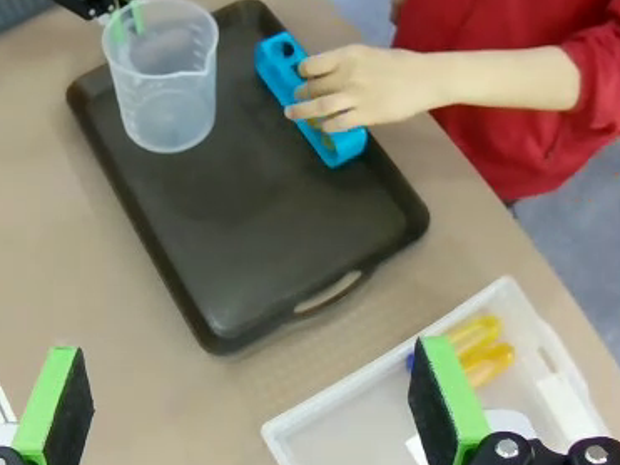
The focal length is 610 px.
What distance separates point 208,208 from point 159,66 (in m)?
0.181

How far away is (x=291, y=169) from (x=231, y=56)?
0.590ft

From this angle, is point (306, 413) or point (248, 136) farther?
point (248, 136)

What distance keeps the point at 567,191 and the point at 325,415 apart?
4.600 ft

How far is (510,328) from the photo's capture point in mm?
613

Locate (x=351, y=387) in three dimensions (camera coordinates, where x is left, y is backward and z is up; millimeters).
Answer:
(-42, -569, -148)

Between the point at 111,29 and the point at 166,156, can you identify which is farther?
the point at 166,156

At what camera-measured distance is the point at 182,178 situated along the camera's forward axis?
0.682 m

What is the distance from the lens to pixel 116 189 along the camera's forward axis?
25.18 inches

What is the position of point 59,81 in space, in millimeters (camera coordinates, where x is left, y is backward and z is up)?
(324, -725, 195)

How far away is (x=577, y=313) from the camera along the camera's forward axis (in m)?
0.656

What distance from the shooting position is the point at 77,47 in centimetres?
74.5

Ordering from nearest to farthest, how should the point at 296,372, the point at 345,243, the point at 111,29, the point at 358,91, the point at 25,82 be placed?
the point at 111,29 → the point at 358,91 → the point at 296,372 → the point at 345,243 → the point at 25,82

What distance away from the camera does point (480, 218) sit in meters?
0.695

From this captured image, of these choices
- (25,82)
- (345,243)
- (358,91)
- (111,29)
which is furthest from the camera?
(25,82)

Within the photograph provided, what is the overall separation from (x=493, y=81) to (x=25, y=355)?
563 mm

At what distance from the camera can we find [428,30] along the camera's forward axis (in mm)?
756

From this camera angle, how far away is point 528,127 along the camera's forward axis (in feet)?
2.348

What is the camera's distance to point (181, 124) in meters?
0.491

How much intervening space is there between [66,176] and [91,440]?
309 millimetres

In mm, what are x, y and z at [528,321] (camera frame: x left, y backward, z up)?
(-222, -586, -92)

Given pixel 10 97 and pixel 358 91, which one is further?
pixel 10 97

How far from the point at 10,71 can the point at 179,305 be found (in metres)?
0.415
